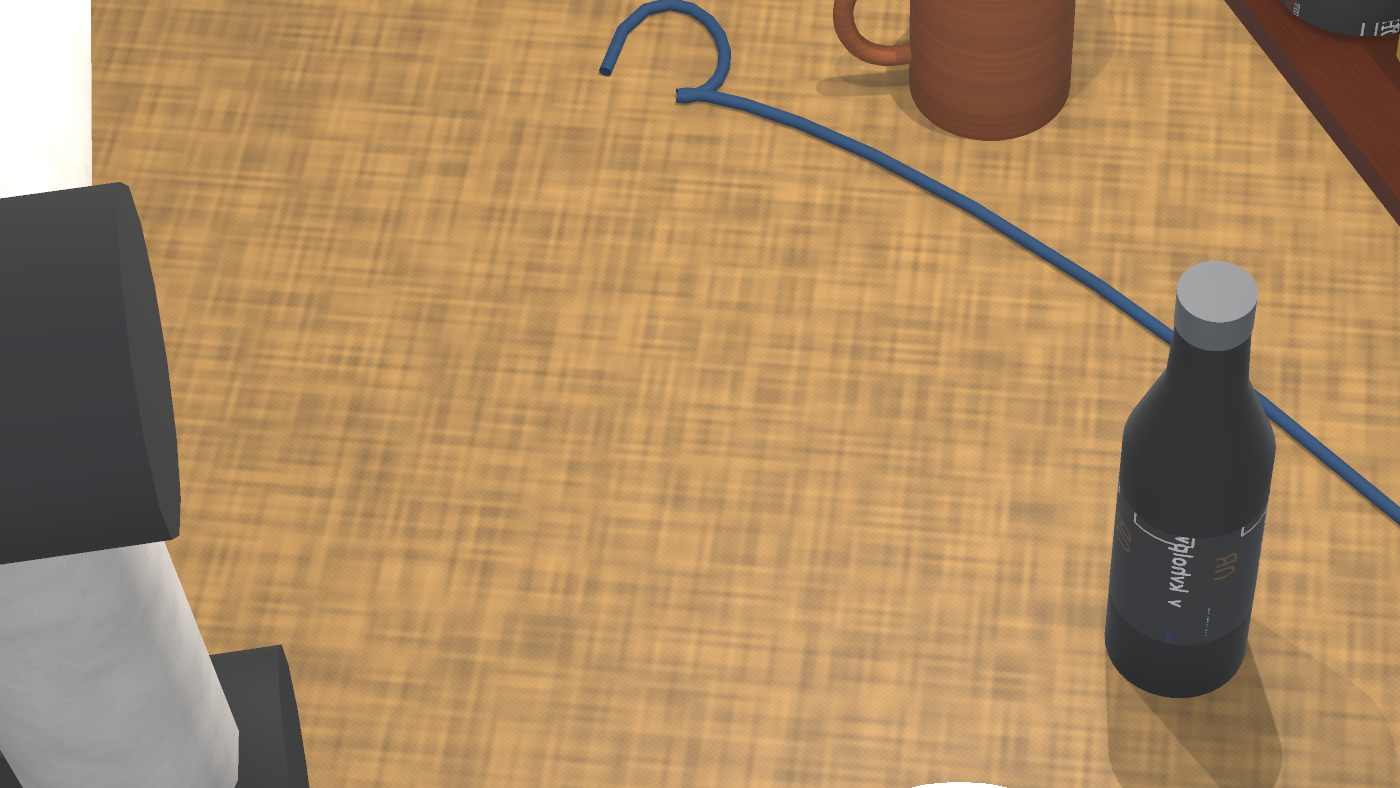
Of the surface at <23, 1> and the bottle at <1192, 498>, the more distant from the viewpoint is the bottle at <1192, 498>.
From where the picture was taken, the surface at <1000, 138> is about 1.64 m away.
In this image, the depth of the surface at <1170, 374> is roughly 1.31 m.
The depth at the surface at <1229, 421> is 1.31 m.
Of the surface at <1207, 568> and the surface at <48, 433>, the more distant from the viewpoint is the surface at <1207, 568>.
Along the camera's viewing axis, the surface at <192, 582> is 1.50 m out.
